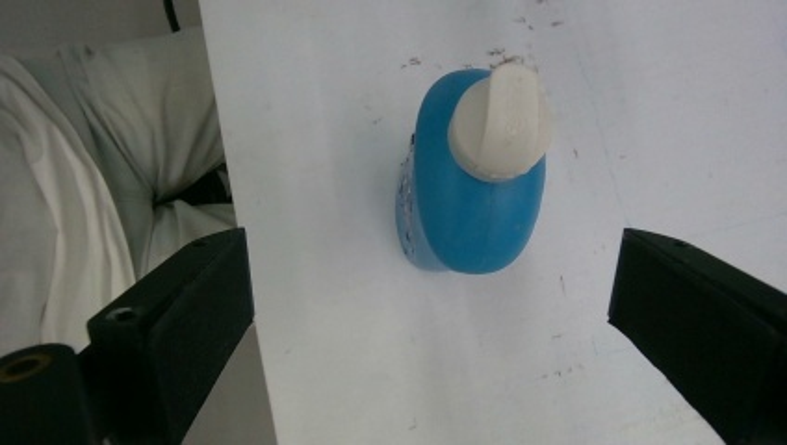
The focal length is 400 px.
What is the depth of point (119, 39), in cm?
99.7
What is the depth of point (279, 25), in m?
0.328
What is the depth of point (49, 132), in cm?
37.2
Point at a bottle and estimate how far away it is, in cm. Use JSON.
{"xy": [474, 167], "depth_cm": 13.0}
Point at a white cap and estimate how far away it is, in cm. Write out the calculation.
Location: (502, 127)
Endpoints: (449, 139), (547, 109)
Apparent span = sqrt((547 - 449)**2 + (139 - 109)**2) = 102 px
Physical span ~ 3.1 cm
Distance = focal length * physical span / apparent span = 400 * 3.1 / 102 = 12.2 cm
